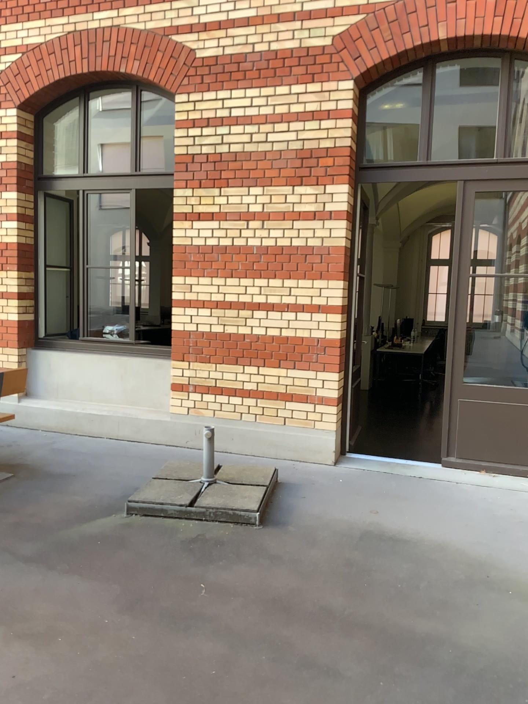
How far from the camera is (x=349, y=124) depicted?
4.66 m

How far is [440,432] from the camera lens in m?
4.94

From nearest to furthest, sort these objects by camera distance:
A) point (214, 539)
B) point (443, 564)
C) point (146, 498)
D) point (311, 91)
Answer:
point (443, 564), point (214, 539), point (146, 498), point (311, 91)

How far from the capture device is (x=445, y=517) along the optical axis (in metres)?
3.80

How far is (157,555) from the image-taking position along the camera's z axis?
3.14 metres

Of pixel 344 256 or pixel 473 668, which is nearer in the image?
pixel 473 668

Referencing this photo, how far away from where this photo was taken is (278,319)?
16.3ft

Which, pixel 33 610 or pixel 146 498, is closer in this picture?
pixel 33 610

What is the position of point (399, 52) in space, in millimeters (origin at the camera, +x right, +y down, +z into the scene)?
(1038, -2311, 4539)

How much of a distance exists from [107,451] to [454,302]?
316cm

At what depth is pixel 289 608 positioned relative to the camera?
2674 millimetres

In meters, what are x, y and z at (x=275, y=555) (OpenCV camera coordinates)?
(0.05, 1.12, 3.19)

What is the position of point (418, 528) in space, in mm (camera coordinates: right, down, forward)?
(946, 1102, 3619)

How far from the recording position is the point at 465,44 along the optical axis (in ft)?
14.5

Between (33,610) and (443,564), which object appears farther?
(443,564)

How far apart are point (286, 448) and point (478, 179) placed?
8.79 ft

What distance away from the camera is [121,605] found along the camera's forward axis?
2.64 m

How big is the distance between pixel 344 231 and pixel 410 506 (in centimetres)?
220

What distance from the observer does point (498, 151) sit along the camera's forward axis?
4555mm

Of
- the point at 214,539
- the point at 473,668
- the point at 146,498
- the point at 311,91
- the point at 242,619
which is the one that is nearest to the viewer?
the point at 473,668

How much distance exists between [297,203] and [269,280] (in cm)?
67

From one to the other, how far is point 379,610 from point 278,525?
3.38ft

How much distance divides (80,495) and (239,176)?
9.41 feet
